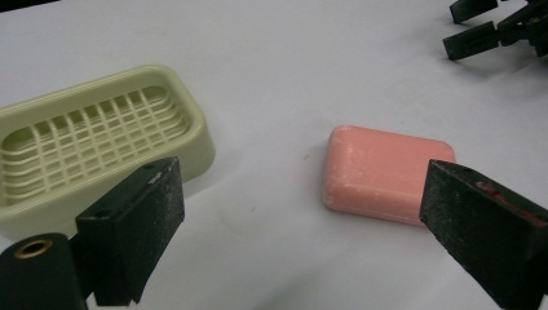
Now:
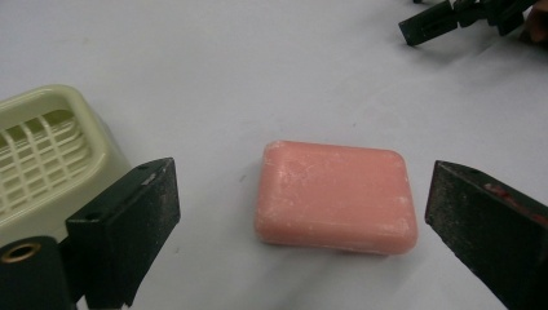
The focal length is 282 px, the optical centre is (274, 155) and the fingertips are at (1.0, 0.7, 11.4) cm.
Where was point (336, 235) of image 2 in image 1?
[398, 202]
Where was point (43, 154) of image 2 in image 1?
[143, 120]
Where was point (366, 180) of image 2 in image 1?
[422, 161]
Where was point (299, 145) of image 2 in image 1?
[364, 130]
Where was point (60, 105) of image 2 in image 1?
[157, 81]
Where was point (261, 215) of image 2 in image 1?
[335, 180]
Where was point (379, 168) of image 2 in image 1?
[433, 153]
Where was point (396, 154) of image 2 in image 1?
[446, 144]
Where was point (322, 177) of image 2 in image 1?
[385, 156]
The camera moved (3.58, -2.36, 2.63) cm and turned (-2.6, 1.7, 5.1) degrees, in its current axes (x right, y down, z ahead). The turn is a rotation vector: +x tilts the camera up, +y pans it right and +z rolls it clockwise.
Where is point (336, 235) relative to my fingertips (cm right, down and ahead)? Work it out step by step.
Match in image 1: (398, 202)
Lens distortion: small
Without the rotation = (398, 202) rotated by (2.6, -1.7, -5.1) degrees = (391, 178)
Disparity in y = 178 - 235 = -57 px
Pixels from centre = 178 - 155 = 23 px
Depth = (focal length × move down - pixels from centre × move ahead) / disparity = (282 × (-2.36) - 23 × 2.63) / (-57) = (-665.52 - 60.49) / (-57) = -726.01 / (-57) = 12.7 cm
Right of the camera = (x - centre x) × depth / focal length = (336 - 274) × 12.7 / 282 = 2.8 cm
Down from the camera = (y - centre y) × depth / focal length = (235 - 155) × 12.7 / 282 = 3.6 cm
Offset = (right, down, depth) - fingertips = (2.8, 3.6, 12.7) - (1.0, 0.7, 11.4) = (1.8, 2.9, 1.3) cm
Would the fingertips close on that exact spot? no
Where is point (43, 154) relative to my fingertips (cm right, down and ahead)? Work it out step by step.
Match in image 1: (143, 120)
Lens distortion: small
Without the rotation = (143, 120) rotated by (2.6, -1.7, -5.1) degrees = (129, 119)
Disparity in x = 129 - 43 = 86 px
Pixels from centre = 129 - 274 = -145 px
Depth = (focal length × move right - pixels from centre × move ahead) / disparity = (282 × 3.58 - (-145) × 2.63) / 86 = (1009.56 - (-381.35)) / 86 = 1390.91 / 86 = 16.2 cm
Right of the camera ≈ -13.5 cm
Down from the camera ≈ -0.1 cm
Offset = (right, down, depth) - fingertips = (-13.5, -0.1, 16.2) - (1.0, 0.7, 11.4) = (-14.5, -0.8, 4.8) cm
Would the fingertips close on that exact spot? no
